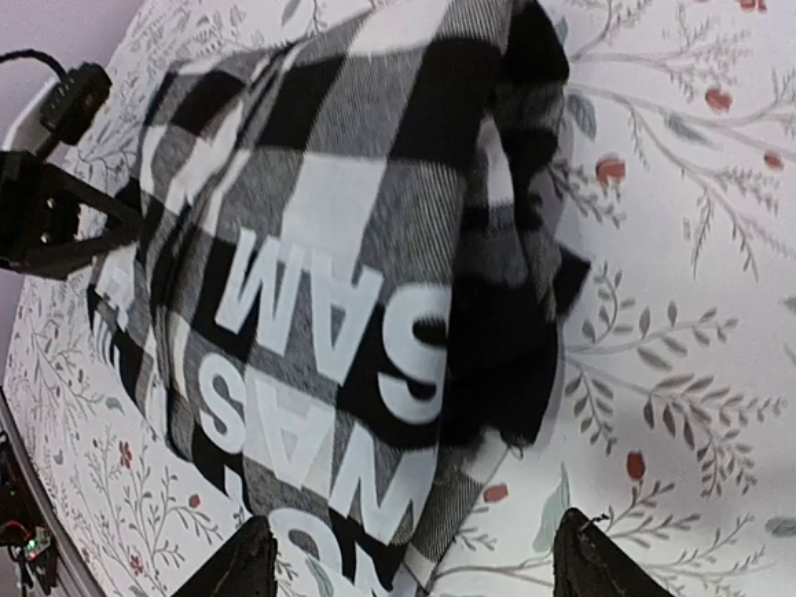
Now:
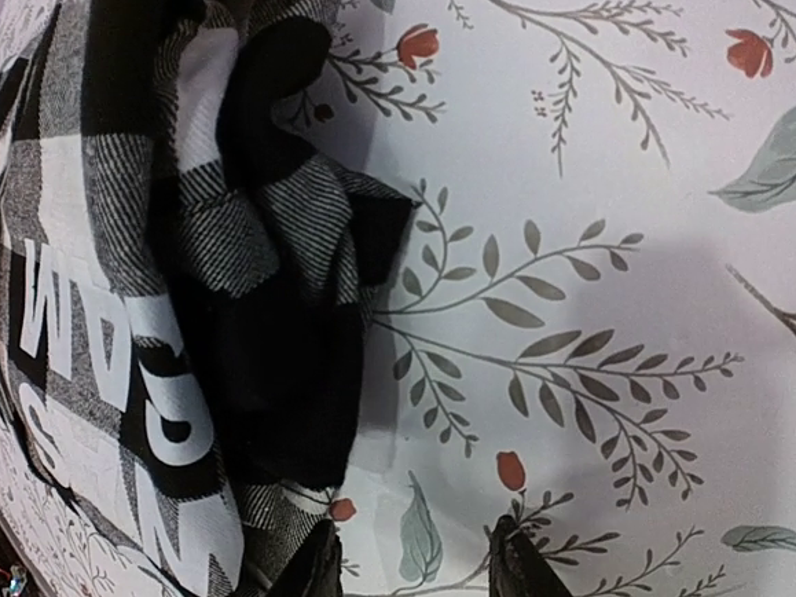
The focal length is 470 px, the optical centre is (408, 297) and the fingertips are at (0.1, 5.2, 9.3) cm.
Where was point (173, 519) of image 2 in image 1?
[391, 469]
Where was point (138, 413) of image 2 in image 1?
[370, 382]
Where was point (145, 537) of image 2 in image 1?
[338, 489]
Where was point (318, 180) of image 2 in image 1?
[547, 242]
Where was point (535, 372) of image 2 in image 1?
[662, 398]
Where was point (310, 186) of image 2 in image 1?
[544, 242]
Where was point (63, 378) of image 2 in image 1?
[273, 353]
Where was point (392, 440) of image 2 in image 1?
[553, 440]
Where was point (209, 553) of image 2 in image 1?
[410, 499]
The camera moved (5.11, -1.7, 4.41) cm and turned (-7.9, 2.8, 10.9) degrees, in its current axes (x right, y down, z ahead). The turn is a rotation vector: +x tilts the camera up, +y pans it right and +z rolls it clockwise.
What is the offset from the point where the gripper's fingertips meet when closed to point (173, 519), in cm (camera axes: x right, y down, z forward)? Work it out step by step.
In image 1: (391, 469)
Lens distortion: too large to triangulate
Depth ≈ 8.8 cm
Right of the camera ≈ -5.3 cm
Down from the camera ≈ 5.0 cm
Offset = (right, down, depth) − fingertips = (-5.3, 5.0, 8.8) − (0.1, 5.2, 9.3) = (-5.4, -0.2, -0.5) cm
Is that point where the fingertips would close? no
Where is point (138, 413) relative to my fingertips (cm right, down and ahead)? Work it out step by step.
In image 1: (370, 382)
Lens distortion: too large to triangulate
Depth ≈ 8.9 cm
Right of the camera ≈ -5.9 cm
Down from the camera ≈ 2.5 cm
Offset = (right, down, depth) − fingertips = (-5.9, 2.5, 8.9) − (0.1, 5.2, 9.3) = (-6.0, -2.7, -0.4) cm
Is that point where the fingertips would close? no
